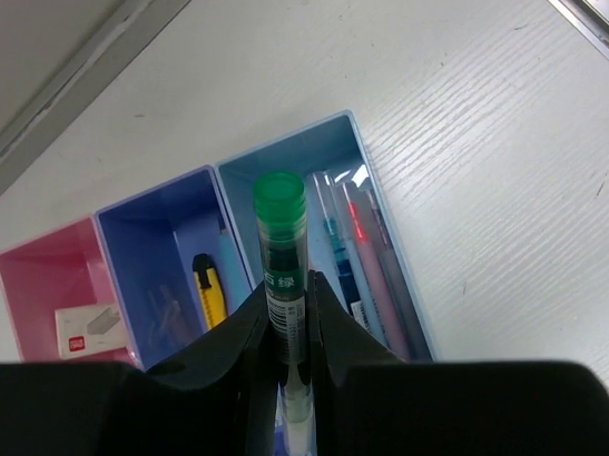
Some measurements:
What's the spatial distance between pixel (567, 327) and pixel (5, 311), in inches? 15.6 inches.
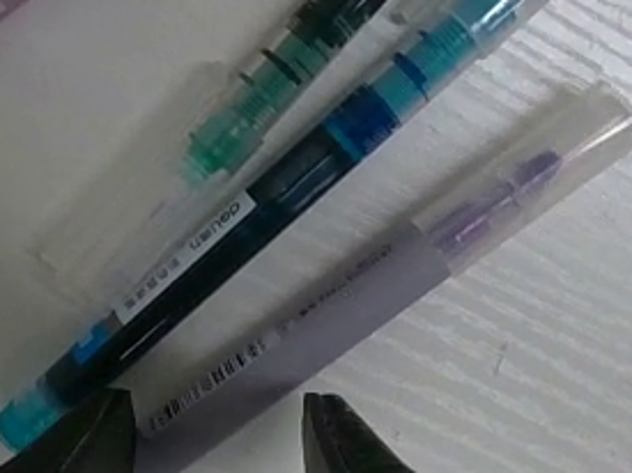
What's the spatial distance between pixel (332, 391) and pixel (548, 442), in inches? 1.7 inches.
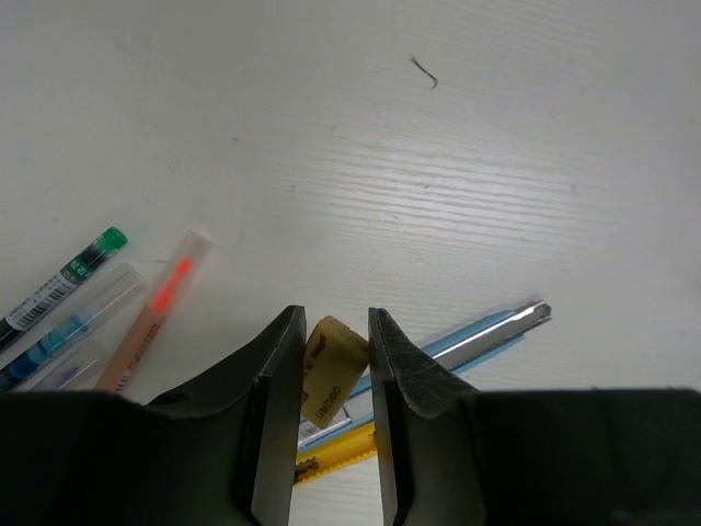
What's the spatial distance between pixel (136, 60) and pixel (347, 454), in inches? 8.2 inches.
